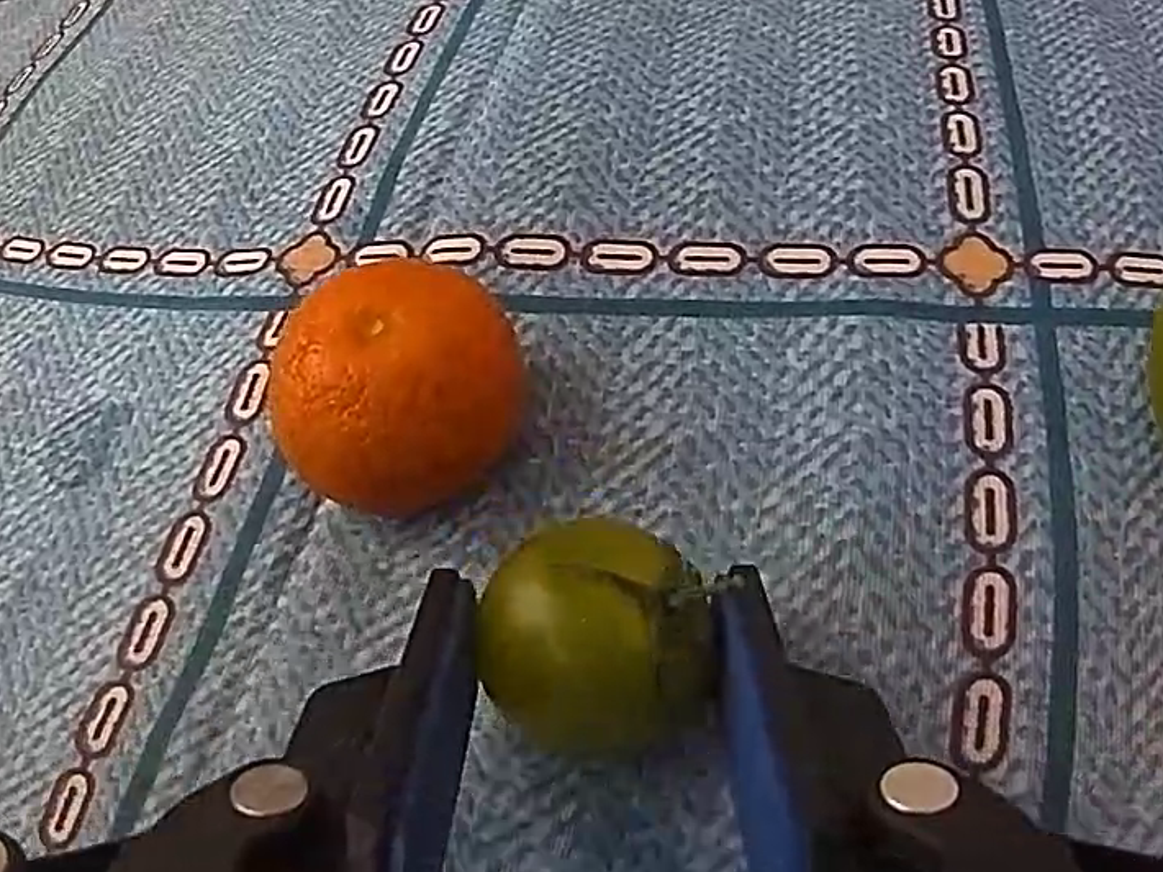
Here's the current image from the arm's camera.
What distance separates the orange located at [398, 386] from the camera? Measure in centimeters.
13.7 cm, roughly.
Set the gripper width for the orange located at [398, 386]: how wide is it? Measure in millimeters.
Probably around 39 mm.
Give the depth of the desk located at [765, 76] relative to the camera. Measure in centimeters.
That's 20.7 cm.
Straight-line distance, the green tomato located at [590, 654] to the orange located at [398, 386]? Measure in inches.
It comes to 1.9 in.
